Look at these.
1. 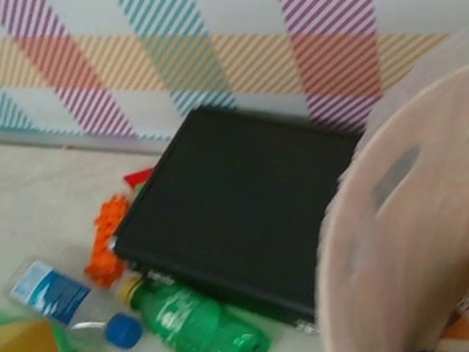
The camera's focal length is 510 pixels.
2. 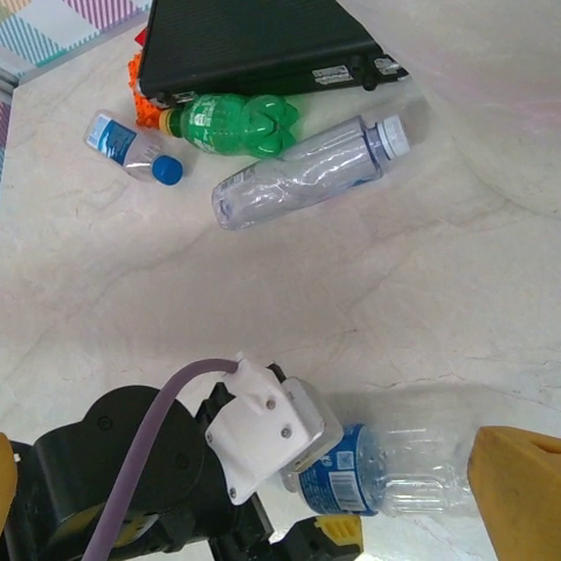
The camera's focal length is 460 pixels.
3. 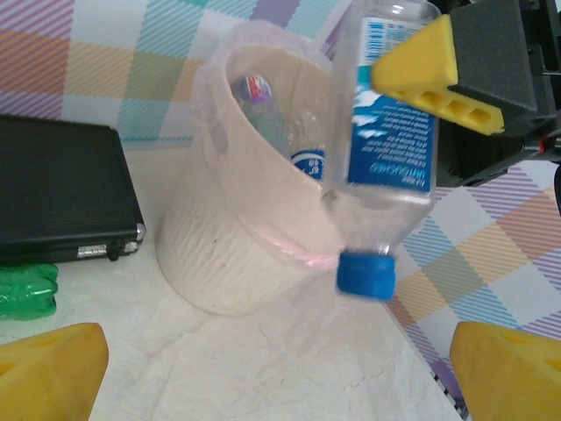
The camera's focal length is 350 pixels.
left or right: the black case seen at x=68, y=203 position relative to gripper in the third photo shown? Left.
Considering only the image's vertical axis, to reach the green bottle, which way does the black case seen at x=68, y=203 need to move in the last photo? Down.
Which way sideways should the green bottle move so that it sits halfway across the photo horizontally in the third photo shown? Right.
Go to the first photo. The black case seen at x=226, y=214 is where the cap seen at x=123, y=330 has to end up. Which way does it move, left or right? Right.
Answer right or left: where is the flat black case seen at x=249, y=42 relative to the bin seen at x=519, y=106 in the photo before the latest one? Left.
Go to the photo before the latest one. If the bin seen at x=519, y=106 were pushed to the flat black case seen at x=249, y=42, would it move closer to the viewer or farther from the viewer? Farther.
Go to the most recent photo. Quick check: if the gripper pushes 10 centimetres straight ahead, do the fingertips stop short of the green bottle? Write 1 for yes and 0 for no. 1
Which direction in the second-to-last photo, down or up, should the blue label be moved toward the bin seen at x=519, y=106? Up.
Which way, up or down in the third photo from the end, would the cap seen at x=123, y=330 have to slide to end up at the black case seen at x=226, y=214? Up.
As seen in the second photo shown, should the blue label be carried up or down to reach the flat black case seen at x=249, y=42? Up.
